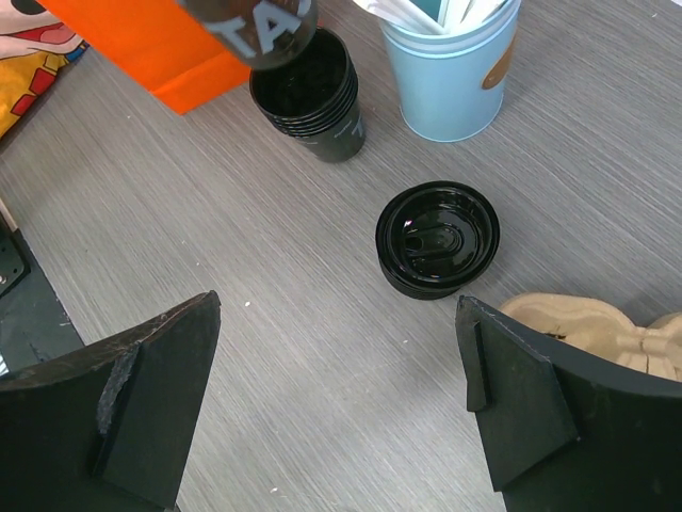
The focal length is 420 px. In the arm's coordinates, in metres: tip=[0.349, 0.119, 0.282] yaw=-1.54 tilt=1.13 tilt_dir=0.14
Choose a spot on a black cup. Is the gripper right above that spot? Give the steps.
Black cup: pixel (306, 96)
Where the gripper would land: (405, 339)
Error right in the image ~ -0.079 m
Error up in the image ~ 0.226 m
Image right, in the arm's axes = (cos(yaw), sin(yaw)) = (cos(-1.54), sin(-1.54)) = (0.031, -1.000)
Image up, in the arm's axes = (-sin(yaw), cos(yaw)) = (1.000, 0.031)
Move = error right * image right + error up * image up = -0.079 * (0.031, -1.000) + 0.226 * (1.000, 0.031) = (0.224, 0.086) m
Target = tip + move = (0.349, 0.119) + (0.224, 0.086) = (0.573, 0.205) m
Length of the move = sqrt(0.224**2 + 0.086**2) = 0.240 m
Lined up (within 0.02 m)? 0.240 >= 0.02, so no
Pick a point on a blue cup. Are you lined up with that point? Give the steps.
Blue cup: pixel (451, 80)
Where the gripper would land: (405, 339)
Error right in the image ~ 0.054 m
Error up in the image ~ 0.194 m
Image right, in the arm's axes = (cos(yaw), sin(yaw)) = (cos(-1.54), sin(-1.54)) = (0.031, -1.000)
Image up, in the arm's axes = (-sin(yaw), cos(yaw)) = (1.000, 0.031)
Move = error right * image right + error up * image up = 0.054 * (0.031, -1.000) + 0.194 * (1.000, 0.031) = (0.196, -0.048) m
Target = tip + move = (0.349, 0.119) + (0.196, -0.048) = (0.545, 0.071) m
Length of the move = sqrt(0.196**2 + (-0.048)**2) = 0.202 m
Lined up (within 0.02 m)? 0.202 >= 0.02, so no
